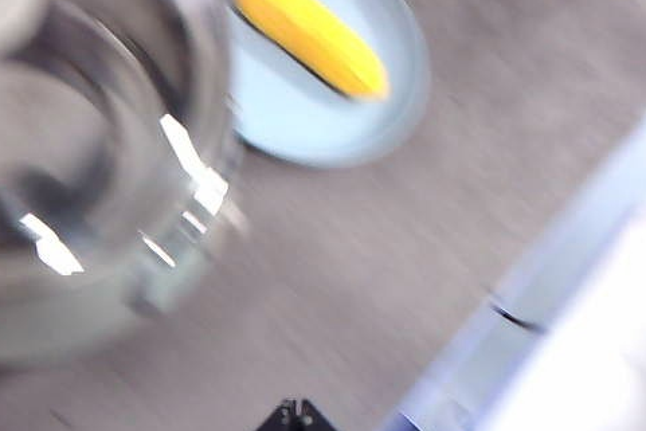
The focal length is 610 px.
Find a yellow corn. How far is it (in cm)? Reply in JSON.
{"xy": [275, 4], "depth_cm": 43.6}
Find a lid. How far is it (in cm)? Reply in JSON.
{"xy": [46, 116], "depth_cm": 35.5}
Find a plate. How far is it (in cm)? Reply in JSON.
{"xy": [290, 116], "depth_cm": 44.4}
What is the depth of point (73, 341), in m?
0.321
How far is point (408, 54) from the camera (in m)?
0.477
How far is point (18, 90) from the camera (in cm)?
35.3
